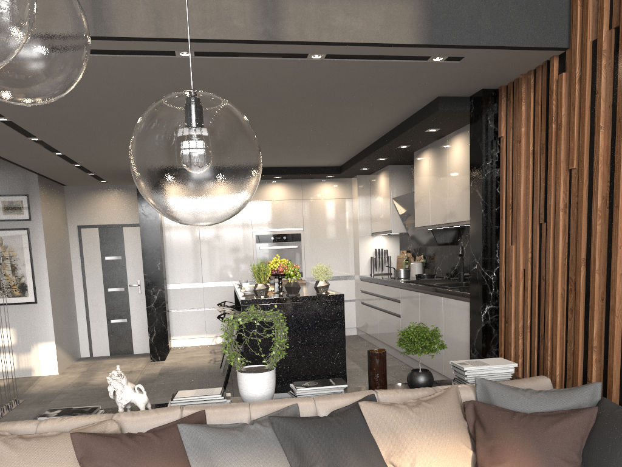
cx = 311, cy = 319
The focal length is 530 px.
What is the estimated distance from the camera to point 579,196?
10.0 ft

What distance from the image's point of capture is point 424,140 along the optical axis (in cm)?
511

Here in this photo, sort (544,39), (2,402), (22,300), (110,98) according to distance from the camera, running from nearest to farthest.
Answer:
(544,39)
(110,98)
(2,402)
(22,300)

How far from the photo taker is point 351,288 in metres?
7.90

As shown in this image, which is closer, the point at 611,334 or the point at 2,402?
the point at 611,334

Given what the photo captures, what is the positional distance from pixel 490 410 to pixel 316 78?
234 centimetres

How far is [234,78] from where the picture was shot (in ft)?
11.1

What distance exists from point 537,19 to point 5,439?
3.49 m

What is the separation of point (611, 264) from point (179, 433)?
2359mm

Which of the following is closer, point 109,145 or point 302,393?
point 302,393

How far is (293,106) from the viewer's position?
162 inches

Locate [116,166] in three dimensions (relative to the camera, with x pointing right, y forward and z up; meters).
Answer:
(-2.38, 6.49, 1.88)

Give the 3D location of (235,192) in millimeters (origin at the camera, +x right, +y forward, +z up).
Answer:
(-131, 928, 223)

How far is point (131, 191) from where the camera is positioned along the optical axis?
8226mm

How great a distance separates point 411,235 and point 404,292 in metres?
1.15

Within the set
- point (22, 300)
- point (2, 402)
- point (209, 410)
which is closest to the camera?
point (209, 410)

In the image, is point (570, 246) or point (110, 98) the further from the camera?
point (110, 98)

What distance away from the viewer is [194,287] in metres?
7.52

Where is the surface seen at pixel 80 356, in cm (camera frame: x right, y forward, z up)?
(-364, 838, -57)

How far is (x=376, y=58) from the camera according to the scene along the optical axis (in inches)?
124

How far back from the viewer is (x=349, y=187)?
304 inches

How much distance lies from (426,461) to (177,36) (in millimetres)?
2416

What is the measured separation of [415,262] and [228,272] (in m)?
2.63
